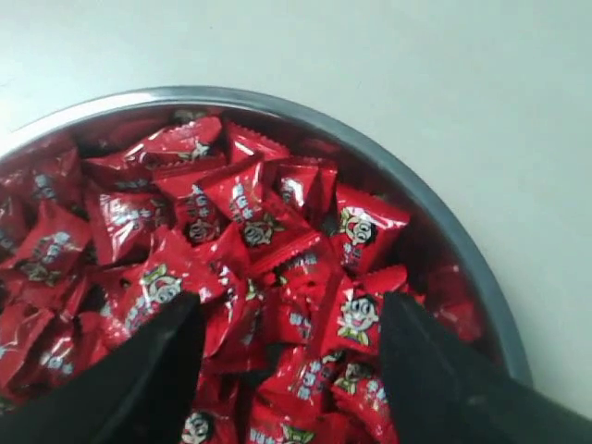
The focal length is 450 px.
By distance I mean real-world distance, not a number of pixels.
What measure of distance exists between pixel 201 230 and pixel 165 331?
0.09 metres

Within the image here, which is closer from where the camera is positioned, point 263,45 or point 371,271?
point 371,271

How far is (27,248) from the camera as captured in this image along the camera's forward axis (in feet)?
0.55

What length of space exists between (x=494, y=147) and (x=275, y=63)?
0.367ft

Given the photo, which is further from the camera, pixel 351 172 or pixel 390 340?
pixel 351 172

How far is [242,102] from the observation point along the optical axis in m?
0.18

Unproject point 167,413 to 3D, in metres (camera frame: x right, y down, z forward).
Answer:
(-0.025, 0.041, 0.090)

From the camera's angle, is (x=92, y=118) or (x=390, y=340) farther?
(x=92, y=118)

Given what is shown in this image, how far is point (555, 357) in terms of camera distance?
182 mm

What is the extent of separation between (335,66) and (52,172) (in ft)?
0.44

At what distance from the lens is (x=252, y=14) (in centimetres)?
23.7

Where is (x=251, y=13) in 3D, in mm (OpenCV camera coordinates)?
(-22, -97, 237)

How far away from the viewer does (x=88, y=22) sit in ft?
0.77

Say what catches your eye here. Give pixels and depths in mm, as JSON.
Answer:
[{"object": "red candies", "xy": [258, 228], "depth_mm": 170}]

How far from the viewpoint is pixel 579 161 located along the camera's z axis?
208 mm

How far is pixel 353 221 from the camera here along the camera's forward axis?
17.5 cm

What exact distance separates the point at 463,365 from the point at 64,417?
0.07 metres

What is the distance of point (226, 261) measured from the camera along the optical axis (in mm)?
172
